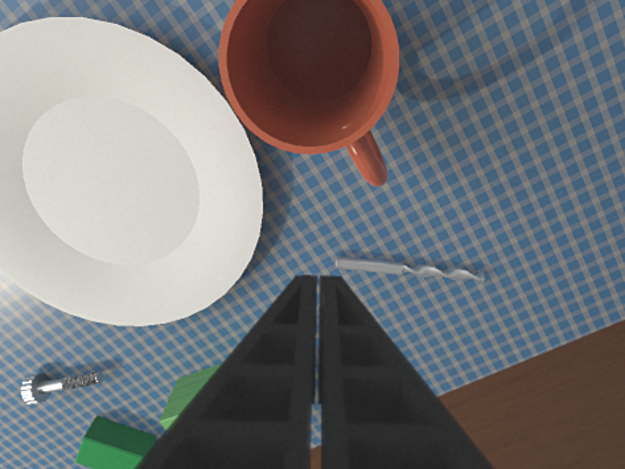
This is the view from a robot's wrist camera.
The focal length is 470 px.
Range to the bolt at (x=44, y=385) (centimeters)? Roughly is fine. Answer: The z-distance from the camera to the bolt at (x=44, y=385) is 38 centimetres.
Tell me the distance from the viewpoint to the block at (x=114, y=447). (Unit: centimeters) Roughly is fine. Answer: From where the picture was taken, the block at (x=114, y=447) is about 40 centimetres away.
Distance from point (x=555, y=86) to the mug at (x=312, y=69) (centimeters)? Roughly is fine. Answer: Going straight from the mug at (x=312, y=69) to point (x=555, y=86) covers 15 centimetres.
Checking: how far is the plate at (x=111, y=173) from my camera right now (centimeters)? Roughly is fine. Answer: From the lens, the plate at (x=111, y=173) is about 31 centimetres away.
